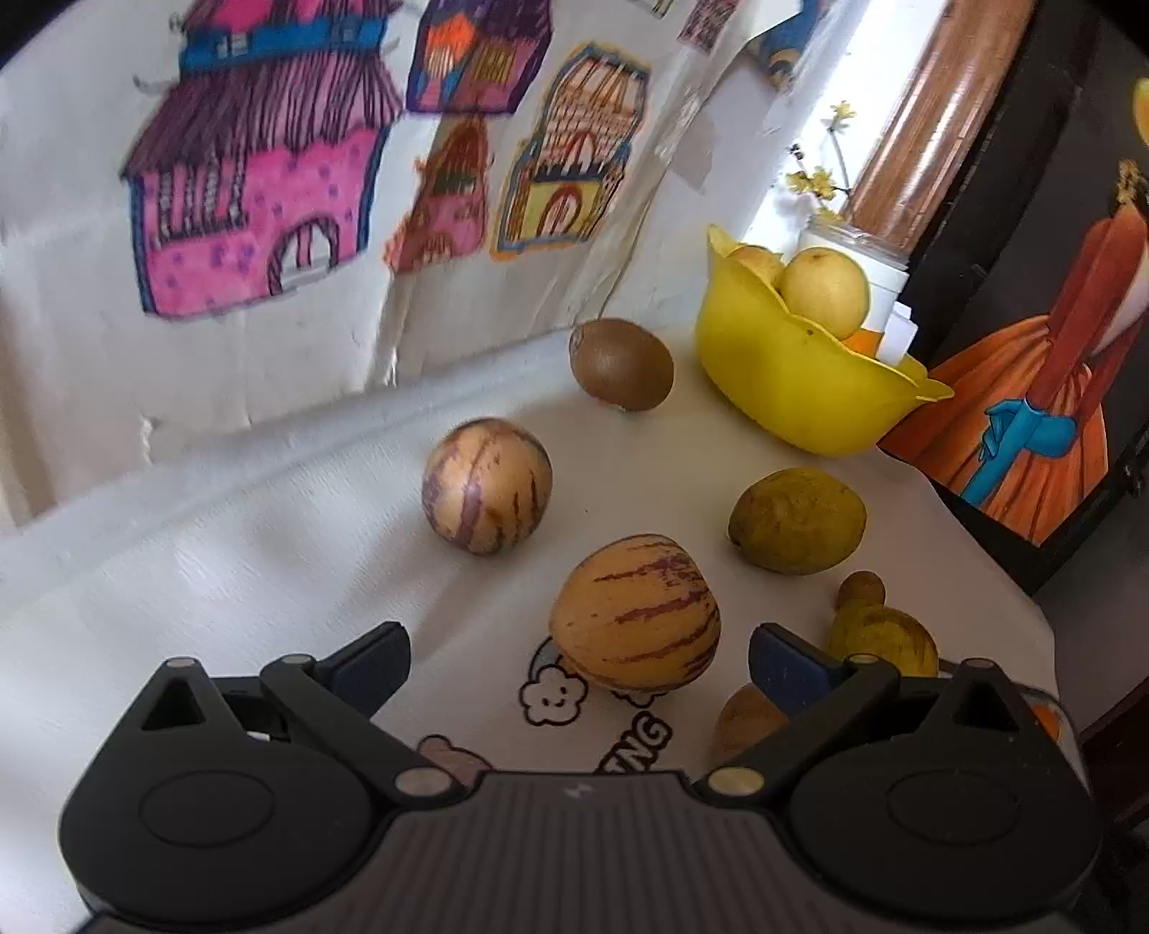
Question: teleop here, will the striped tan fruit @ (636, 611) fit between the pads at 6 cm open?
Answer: yes

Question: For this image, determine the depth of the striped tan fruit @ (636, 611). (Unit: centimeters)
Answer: Relative to the camera, the striped tan fruit @ (636, 611) sits at a depth of 15.1 cm.

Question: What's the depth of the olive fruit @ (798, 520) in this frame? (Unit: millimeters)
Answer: The depth of the olive fruit @ (798, 520) is 231 mm.

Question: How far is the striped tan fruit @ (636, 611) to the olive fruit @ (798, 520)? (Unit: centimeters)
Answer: The straight-line distance between the striped tan fruit @ (636, 611) and the olive fruit @ (798, 520) is 11.9 cm.

